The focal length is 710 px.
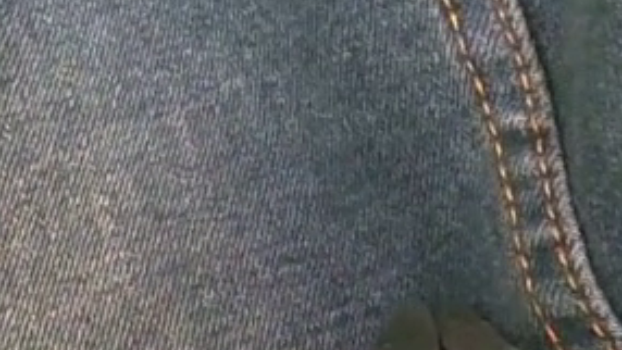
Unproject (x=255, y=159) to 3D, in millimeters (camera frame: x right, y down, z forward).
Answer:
(-9, -2, 115)

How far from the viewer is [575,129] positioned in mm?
99

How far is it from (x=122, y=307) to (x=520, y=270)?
6.2cm

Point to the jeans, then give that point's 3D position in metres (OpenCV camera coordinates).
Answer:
[98, 105], at (-0.033, -0.011, 0.116)

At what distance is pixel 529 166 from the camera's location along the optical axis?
10.0 centimetres

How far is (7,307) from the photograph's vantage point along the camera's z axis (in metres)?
0.11

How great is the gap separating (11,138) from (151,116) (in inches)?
0.86

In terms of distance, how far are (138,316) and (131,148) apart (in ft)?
0.09

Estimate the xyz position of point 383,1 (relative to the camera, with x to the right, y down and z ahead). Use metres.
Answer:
(0.011, -0.026, 0.107)

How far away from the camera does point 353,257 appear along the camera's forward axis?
113 millimetres

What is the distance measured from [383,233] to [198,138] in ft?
0.11

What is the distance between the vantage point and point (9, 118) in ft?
0.38

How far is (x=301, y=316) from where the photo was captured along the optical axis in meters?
0.11

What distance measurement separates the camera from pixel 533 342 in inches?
3.90

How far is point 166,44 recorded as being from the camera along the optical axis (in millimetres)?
116
